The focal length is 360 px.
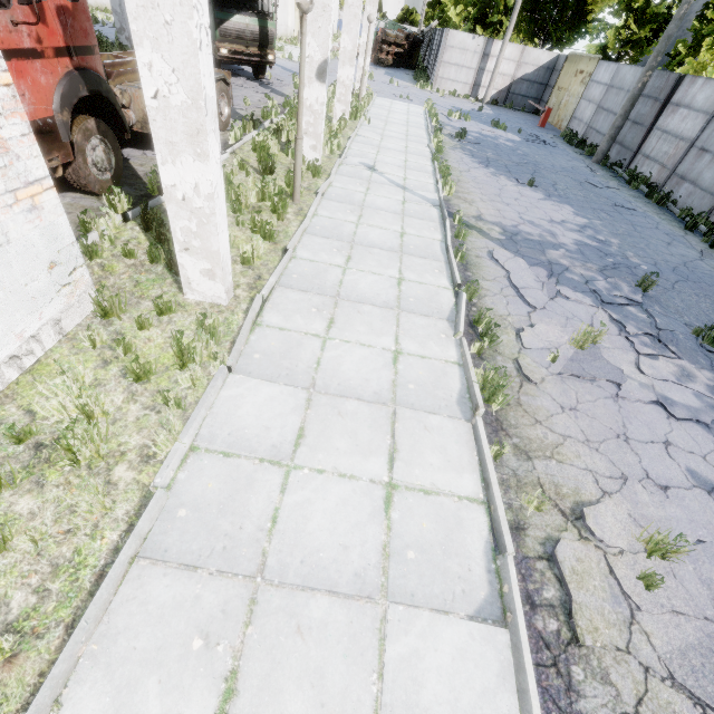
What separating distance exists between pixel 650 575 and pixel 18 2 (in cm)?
1043

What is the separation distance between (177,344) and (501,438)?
391cm

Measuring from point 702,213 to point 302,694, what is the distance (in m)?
16.6

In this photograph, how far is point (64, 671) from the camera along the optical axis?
2184 mm

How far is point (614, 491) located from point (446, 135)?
677 inches

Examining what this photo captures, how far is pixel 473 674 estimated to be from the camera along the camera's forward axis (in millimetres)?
2549

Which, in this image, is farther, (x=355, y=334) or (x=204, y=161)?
(x=355, y=334)

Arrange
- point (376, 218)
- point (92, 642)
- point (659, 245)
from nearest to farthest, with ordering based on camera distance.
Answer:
point (92, 642) < point (376, 218) < point (659, 245)

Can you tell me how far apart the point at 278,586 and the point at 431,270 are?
18.8 ft

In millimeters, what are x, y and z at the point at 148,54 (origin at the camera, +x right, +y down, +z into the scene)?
(-1907, -2776, 3271)

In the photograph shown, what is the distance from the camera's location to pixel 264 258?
6.23 meters

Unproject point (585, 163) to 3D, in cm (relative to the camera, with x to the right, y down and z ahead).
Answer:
(1093, -928, 1711)

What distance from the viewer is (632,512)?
376 cm

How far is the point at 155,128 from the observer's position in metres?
3.68

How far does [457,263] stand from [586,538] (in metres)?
5.29

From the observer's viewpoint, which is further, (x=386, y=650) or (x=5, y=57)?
(x=5, y=57)

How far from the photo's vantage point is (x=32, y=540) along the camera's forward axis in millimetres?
2660

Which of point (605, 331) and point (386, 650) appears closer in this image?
point (386, 650)

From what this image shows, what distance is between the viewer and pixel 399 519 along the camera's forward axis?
130 inches

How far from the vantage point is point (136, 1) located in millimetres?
3039

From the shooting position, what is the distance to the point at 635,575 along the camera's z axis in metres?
3.27

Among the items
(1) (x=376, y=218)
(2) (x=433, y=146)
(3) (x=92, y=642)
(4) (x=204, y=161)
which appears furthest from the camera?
(2) (x=433, y=146)

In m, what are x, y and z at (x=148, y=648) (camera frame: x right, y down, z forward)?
(-1.40, 1.96, 2.40)
